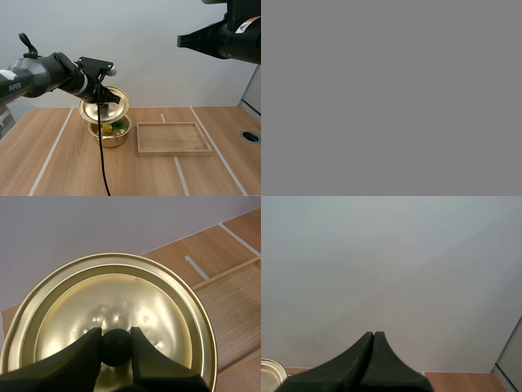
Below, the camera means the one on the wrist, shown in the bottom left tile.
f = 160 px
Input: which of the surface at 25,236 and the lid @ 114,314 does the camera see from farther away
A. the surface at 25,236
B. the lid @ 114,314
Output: A.
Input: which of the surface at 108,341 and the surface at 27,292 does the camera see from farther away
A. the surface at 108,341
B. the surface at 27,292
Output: B.
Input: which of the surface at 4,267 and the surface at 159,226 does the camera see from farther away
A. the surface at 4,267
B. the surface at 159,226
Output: B.
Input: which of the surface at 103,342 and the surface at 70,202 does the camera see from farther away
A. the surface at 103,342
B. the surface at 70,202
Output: B.
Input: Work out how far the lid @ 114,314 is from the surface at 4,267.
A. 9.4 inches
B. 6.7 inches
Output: A.
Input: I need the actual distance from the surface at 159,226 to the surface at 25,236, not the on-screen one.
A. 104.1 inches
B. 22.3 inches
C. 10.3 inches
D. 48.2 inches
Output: C.
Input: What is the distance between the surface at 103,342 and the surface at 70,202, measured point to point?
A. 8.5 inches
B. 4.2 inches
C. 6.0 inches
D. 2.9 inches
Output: A.
